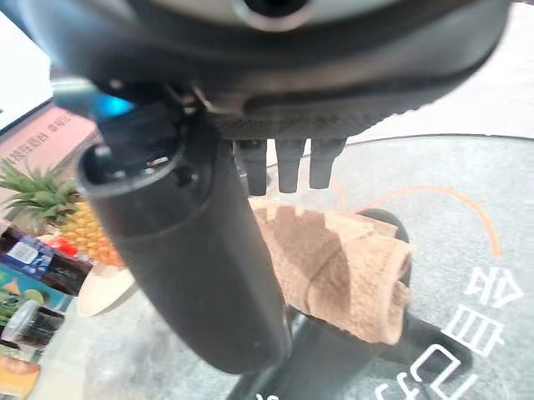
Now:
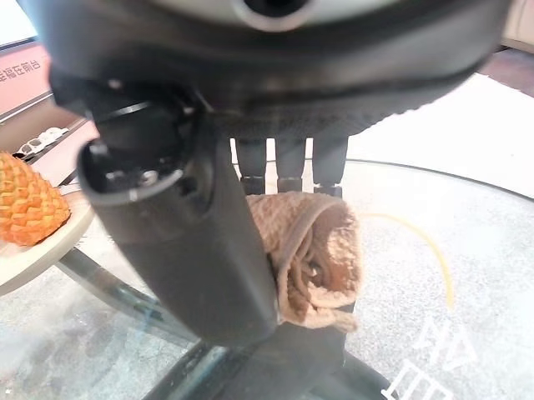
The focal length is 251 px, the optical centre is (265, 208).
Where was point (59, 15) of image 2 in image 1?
on the gripper
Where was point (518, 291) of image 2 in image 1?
out of view
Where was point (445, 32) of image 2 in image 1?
on the gripper
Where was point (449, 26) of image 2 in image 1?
on the gripper
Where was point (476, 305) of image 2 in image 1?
[519, 249]
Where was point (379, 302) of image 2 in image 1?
[429, 262]
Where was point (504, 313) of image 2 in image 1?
out of view
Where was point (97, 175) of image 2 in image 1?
on the gripper
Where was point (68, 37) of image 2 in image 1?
on the gripper
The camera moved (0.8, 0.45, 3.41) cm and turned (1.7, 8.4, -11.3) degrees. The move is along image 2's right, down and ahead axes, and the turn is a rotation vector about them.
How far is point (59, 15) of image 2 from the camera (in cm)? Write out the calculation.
Same point in image 1: it moves with the camera, so can't triangulate
Depth by eye: about 3.8 cm
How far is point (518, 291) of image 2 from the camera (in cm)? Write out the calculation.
Same point in image 1: out of view, so can't triangulate
Depth by eye: about 12.8 cm
